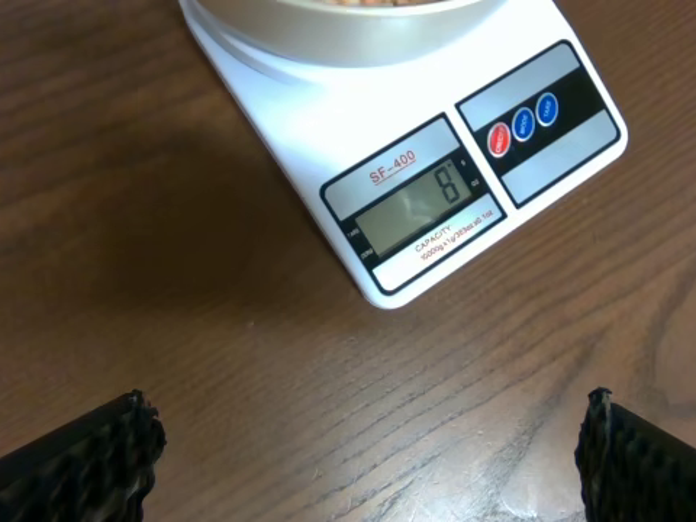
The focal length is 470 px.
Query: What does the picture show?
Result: A white digital kitchen scale with a bowl on it sits on a brown wooden surface, with two black gripper fingers at the lower edges.
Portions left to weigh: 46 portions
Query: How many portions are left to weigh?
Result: There are 46 portions left to weigh.
Query: The surface at column 554, row 189 — depth (mm)? No need to be exact.
Result: Depth: 213 mm.
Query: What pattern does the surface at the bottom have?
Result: Wood grain
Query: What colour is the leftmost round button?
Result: Red
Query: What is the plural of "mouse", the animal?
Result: The plural of "mouse" is "mice".
Query: What's the depth of the display at column 412, row 203 in this frame (mm)? No need to be exact.
Result: It's about 203 mm away.
